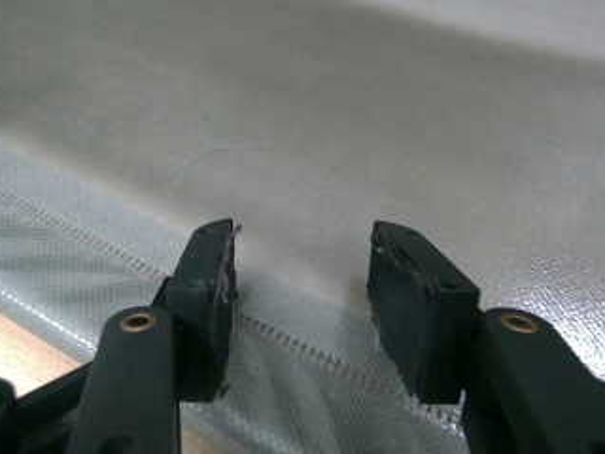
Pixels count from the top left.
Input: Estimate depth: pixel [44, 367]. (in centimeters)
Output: about 9.8 centimeters
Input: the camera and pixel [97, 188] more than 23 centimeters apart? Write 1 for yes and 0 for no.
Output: 0
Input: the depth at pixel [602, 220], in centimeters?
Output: about 13.0 centimeters
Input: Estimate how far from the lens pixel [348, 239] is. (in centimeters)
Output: about 10.4 centimeters
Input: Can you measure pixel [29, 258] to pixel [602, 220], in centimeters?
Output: about 16.3 centimeters
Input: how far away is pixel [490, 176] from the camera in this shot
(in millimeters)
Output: about 138 millimeters
